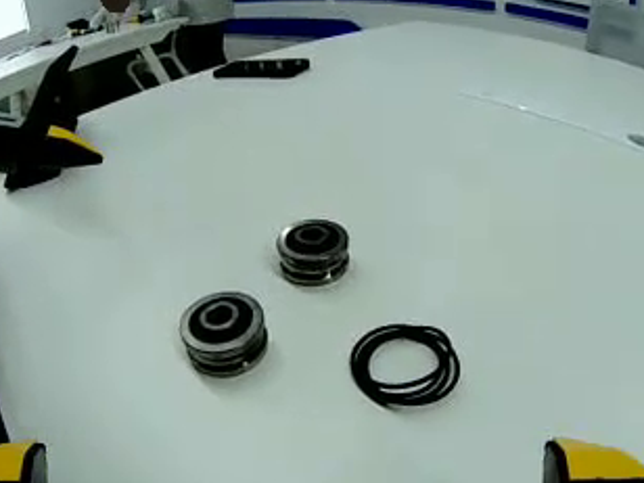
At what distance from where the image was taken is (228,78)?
0.679 m

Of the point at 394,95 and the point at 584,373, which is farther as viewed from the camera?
the point at 394,95

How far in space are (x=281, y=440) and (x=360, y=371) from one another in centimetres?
4.8

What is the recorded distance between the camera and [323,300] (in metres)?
0.240

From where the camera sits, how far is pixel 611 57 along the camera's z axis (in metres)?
0.817

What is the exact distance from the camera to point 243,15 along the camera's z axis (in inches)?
127.98

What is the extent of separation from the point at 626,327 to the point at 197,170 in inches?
14.04

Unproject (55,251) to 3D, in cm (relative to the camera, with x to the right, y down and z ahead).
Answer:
(-20.3, 0.8, 29.7)

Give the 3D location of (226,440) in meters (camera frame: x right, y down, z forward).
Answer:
(-0.039, 0.084, 0.170)

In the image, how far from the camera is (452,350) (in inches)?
7.68

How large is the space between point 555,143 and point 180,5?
7.035 feet

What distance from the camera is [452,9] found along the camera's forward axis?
82.83 inches

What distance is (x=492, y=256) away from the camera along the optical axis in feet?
0.855

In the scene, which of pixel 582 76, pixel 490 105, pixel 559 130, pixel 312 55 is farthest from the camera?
pixel 312 55

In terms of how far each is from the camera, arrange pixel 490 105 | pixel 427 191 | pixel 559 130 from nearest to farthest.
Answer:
1. pixel 427 191
2. pixel 559 130
3. pixel 490 105

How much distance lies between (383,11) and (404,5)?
166mm

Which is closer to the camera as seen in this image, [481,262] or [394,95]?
[481,262]

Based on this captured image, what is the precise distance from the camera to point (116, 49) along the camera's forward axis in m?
1.698

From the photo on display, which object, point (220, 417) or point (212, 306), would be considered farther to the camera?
point (212, 306)

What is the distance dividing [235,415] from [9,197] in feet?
1.253

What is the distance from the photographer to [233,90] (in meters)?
0.609

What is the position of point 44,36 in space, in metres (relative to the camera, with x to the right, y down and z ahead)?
(-2.557, -1.937, 3.241)

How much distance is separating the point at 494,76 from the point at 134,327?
613 mm
